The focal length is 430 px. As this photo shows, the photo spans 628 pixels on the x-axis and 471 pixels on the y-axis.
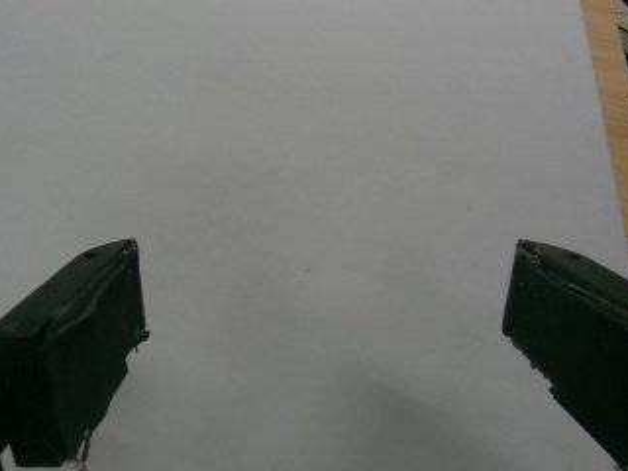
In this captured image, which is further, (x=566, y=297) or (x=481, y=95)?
(x=481, y=95)

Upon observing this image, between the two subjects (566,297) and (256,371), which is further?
(256,371)

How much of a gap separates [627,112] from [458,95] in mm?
114

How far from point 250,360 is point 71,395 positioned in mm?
68

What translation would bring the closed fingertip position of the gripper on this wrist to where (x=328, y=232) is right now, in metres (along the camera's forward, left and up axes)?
(0.044, -0.004, 0.010)

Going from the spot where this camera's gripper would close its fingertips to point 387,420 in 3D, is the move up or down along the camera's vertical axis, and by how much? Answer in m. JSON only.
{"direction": "down", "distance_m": 0.045}

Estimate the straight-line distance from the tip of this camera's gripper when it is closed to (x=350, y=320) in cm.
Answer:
3.5

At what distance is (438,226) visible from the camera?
0.168 meters

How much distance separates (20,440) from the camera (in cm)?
6.0

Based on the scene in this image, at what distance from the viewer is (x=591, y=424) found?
7.6cm

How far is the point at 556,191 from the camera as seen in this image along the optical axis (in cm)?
19.0

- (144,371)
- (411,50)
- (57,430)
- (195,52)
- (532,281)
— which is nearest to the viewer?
(57,430)

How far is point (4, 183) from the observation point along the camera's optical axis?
14.3 centimetres

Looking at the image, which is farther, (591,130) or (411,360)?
(591,130)

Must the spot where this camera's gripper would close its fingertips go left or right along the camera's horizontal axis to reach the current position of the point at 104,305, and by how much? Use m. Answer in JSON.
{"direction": "left", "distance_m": 0.037}

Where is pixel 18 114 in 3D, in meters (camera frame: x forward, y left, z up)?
(0.161, 0.118, 0.048)

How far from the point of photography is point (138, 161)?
6.26 inches

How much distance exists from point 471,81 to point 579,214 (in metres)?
0.086

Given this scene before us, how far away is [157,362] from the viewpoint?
0.121m

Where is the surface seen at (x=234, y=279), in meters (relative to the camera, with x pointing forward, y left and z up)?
(0.140, 0.027, -0.015)

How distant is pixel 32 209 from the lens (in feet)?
0.458

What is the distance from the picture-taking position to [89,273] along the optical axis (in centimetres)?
7.3

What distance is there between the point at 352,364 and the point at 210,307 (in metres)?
0.047

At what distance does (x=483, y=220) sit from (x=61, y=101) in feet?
0.587

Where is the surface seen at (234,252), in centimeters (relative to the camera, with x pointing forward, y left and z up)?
(14.5, 2.8, -0.6)

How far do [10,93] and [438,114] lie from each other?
0.188 m

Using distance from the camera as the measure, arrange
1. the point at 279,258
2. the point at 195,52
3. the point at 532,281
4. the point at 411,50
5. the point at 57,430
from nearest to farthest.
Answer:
the point at 57,430 → the point at 532,281 → the point at 279,258 → the point at 195,52 → the point at 411,50
